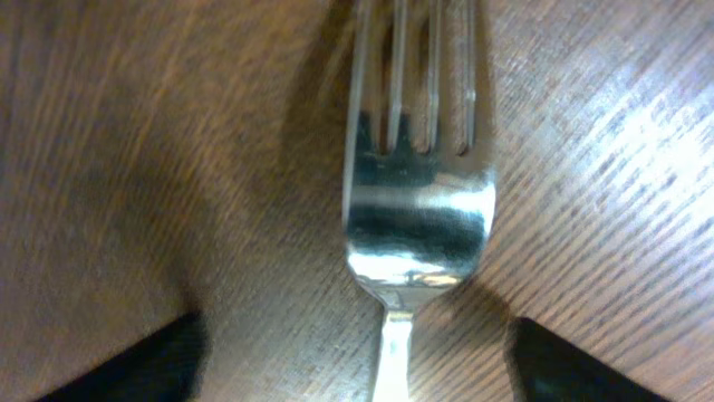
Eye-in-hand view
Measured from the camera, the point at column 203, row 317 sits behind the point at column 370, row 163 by 0.030 meters.
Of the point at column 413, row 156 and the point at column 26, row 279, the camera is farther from the point at column 26, row 279.
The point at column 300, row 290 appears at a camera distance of 0.091 meters.
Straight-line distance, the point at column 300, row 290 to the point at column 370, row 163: 0.043 meters.
